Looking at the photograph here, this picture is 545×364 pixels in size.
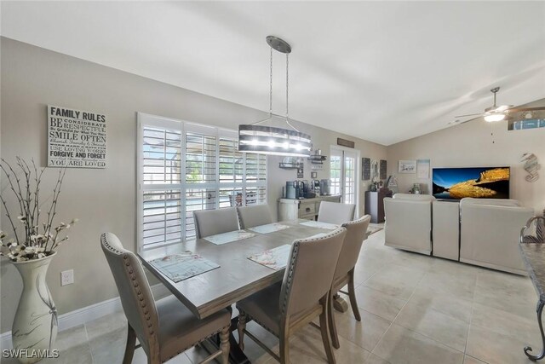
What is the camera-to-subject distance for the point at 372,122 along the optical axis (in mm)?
4941

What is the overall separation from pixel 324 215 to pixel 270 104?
166 cm

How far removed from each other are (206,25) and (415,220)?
3875 millimetres

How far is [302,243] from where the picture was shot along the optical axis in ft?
4.14

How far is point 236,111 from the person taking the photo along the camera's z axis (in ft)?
10.6

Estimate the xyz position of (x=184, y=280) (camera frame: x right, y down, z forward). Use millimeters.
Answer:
(-502, 562, 1309)

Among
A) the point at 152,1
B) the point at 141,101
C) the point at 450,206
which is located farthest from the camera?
the point at 450,206

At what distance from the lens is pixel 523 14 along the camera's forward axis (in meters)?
2.15

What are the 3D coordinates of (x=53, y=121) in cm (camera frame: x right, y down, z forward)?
(-180, -50, 189)

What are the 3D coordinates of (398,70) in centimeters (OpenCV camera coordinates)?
(157, -138, 285)

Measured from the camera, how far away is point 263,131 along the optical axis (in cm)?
176

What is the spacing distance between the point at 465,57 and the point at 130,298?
4.04 meters

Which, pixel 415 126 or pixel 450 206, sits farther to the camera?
pixel 415 126

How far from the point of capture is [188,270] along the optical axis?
144 cm

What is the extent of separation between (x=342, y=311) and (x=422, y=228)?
2276mm

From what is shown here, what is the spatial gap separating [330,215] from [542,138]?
633 cm

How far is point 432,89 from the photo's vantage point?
362 centimetres

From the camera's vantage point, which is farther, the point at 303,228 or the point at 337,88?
the point at 337,88

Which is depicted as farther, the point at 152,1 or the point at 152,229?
the point at 152,229

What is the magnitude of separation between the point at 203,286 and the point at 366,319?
1679mm

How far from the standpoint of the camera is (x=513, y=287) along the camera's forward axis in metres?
2.69

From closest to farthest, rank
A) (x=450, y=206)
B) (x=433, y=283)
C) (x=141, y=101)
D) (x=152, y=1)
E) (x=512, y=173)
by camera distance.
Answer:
(x=152, y=1)
(x=141, y=101)
(x=433, y=283)
(x=450, y=206)
(x=512, y=173)

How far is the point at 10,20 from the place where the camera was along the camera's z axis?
158 cm
